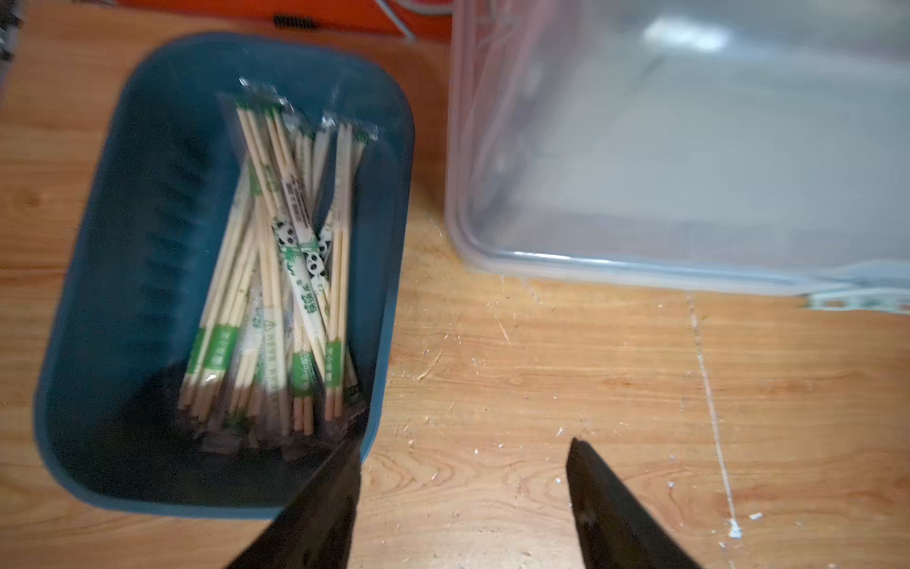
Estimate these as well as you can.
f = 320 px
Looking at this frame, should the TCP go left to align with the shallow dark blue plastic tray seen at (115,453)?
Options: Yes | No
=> Yes
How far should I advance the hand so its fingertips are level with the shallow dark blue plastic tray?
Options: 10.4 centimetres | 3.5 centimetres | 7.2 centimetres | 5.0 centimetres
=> 5.0 centimetres
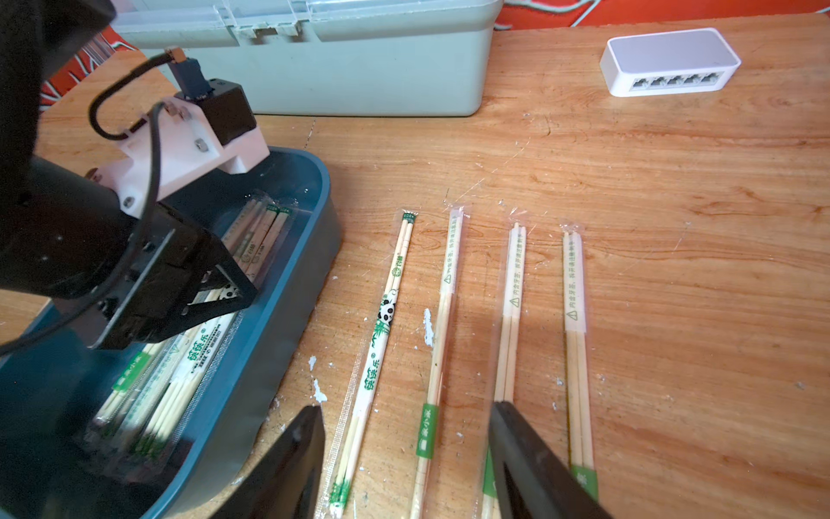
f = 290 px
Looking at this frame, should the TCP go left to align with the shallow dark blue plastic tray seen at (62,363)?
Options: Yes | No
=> Yes
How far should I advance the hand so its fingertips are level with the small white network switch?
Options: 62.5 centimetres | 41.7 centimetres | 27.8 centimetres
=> 27.8 centimetres
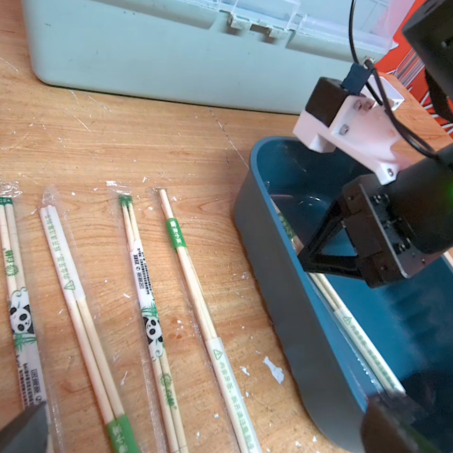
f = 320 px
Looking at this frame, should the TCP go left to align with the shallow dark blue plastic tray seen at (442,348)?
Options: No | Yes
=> No
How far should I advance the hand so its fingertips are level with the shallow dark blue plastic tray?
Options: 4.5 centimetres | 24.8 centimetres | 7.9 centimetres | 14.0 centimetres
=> 14.0 centimetres
